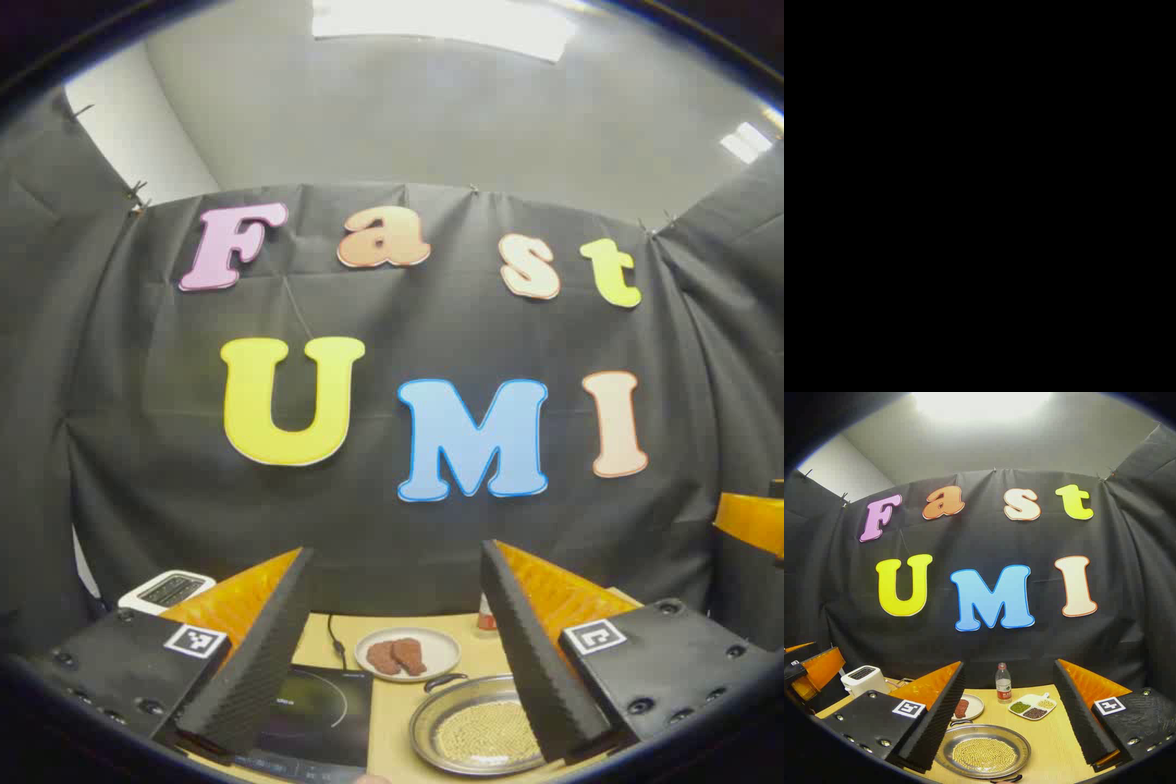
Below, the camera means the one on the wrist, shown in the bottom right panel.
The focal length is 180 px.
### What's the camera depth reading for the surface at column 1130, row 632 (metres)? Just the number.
0.586

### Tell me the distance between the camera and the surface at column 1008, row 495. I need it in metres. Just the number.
0.781

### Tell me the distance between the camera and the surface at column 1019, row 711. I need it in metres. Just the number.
0.483

